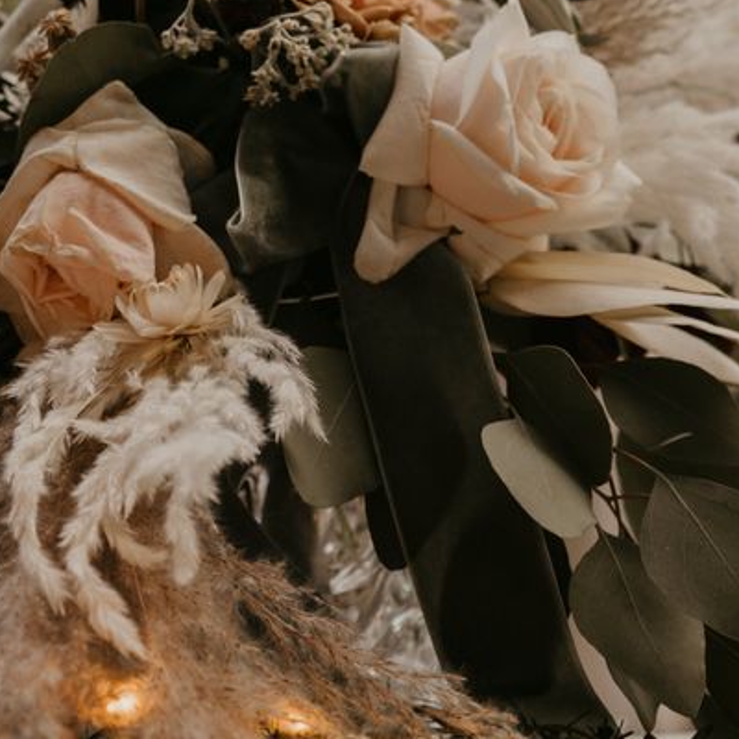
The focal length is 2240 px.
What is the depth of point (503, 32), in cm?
68.0
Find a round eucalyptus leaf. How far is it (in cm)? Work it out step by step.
Position in the image: (638, 625)
Opposite edges: (586, 555), (697, 710)
Size in pixels = √((697 - 586)² + (710 - 555)²) = 191 px
Physical size ≈ 5.6 cm
Depth = focal length × physical size / size in pixels = 2240 × 5.6 / 191 = 65.7 cm
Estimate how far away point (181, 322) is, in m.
0.643
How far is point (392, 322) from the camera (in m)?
0.681
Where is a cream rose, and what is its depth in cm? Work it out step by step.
Position in the image: (492, 148)
Opposite edges: (355, 255), (606, 74)
Size in pixels = √((606 - 355)² + (255 - 74)²) = 309 px
Physical size ≈ 9.4 cm
Depth = focal length × physical size / size in pixels = 2240 × 9.4 / 309 = 68.1 cm
